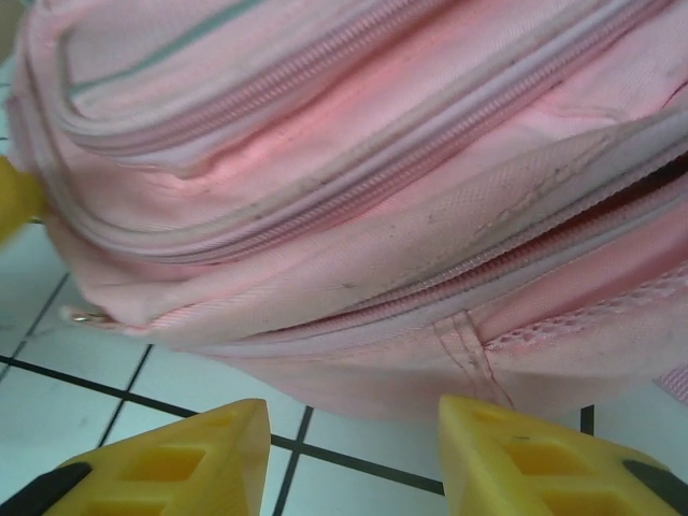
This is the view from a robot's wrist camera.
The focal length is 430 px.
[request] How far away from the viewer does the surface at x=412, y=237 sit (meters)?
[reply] 0.090 meters.
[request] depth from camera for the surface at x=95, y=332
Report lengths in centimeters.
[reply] 23.9 centimeters.
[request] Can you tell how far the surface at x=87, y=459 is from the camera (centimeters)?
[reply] 6.5 centimeters.
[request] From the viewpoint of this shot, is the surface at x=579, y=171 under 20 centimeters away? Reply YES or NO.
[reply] YES.
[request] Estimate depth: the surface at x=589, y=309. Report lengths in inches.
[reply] 4.1 inches.
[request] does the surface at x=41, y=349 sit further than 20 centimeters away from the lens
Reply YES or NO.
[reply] YES.
